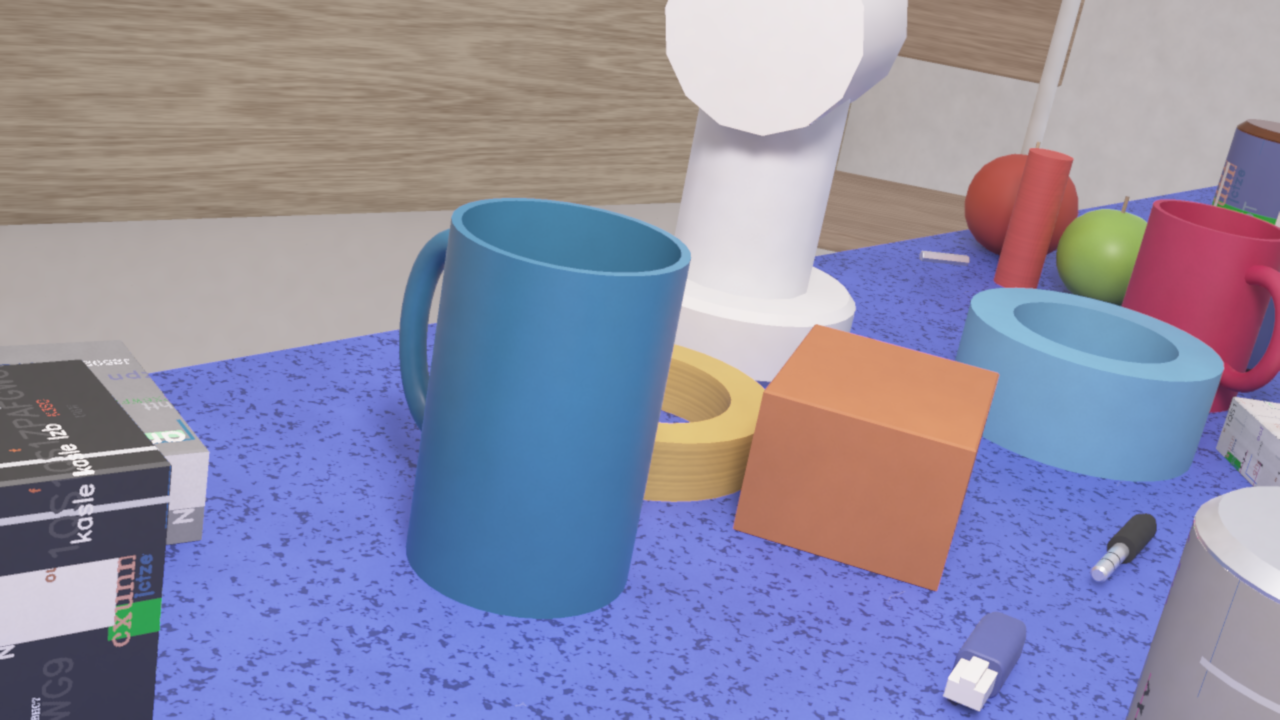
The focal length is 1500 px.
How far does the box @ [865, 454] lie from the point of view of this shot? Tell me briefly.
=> Approximately 519 mm.
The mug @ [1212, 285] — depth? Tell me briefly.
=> Close to 742 mm.
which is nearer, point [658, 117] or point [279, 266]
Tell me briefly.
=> That's point [279, 266].
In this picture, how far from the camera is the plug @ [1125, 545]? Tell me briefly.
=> Approximately 572 mm.
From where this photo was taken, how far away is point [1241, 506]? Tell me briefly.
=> About 353 mm from the camera.
